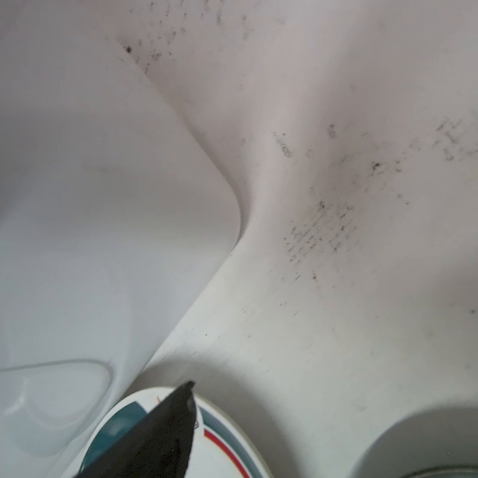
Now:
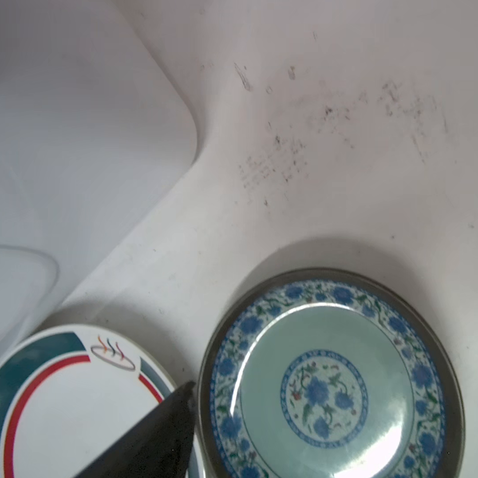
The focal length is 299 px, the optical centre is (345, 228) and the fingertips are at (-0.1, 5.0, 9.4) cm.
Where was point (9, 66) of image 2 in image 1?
[23, 189]
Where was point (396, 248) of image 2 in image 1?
[477, 323]
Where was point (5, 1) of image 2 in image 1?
[22, 124]
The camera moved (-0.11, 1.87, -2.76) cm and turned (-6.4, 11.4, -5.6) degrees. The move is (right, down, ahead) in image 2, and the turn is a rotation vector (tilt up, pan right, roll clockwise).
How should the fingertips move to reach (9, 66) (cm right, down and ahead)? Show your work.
Match in image 1: (23, 189)
Lens distortion: small
Without the rotation = (23, 189) rotated by (6.4, -11.4, 5.6) degrees = (-149, 91)
Parallax in x = -149 − 9 = -158 px
Pixels from centre = -149 − 345 = -494 px
Depth = (focal length × move right − pixels from centre × move ahead) / parallax = (299 × (-0.11) − (-494) × (-2.76)) / (-158) = (-32.89 − 1363.44) / (-158) = -1396.33 / (-158) = 8.8 cm
Right of the camera ≈ -9.9 cm
Down from the camera ≈ -4.5 cm
From the fingertips = (right, down, depth) − fingertips = (-9.9, -4.5, 8.8) − (-0.1, 5.0, 9.4) = (-9.8, -9.5, -0.6) cm
Would closing now pinch that exact spot? no
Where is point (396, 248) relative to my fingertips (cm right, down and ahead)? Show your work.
Match in image 1: (477, 323)
Lens distortion: small
Without the rotation = (477, 323) rotated by (6.4, -11.4, 5.6) degrees = (401, 291)
Parallax in y = 291 − 248 = 43 px
Pixels from centre = 291 − 228 = 63 px
Depth = (focal length × move down − pixels from centre × move ahead) / parallax = (299 × 1.87 − 63 × (-2.76)) / 43 = (559.13 − (-173.88)) / 43 = 733.01 / 43 = 17.0 cm
Right of the camera = (x − centre x) × depth / focal length = (396 − 345) × 17.0 / 299 = 2.9 cm
Down from the camera = (y − centre y) × depth / focal length = (248 − 228) × 17.0 / 299 = 1.1 cm
From the fingertips = (right, down, depth) − fingertips = (2.9, 1.1, 17.0) − (-0.1, 5.0, 9.4) = (3.0, -3.9, 7.6) cm
Would closing now pinch that exact spot? no
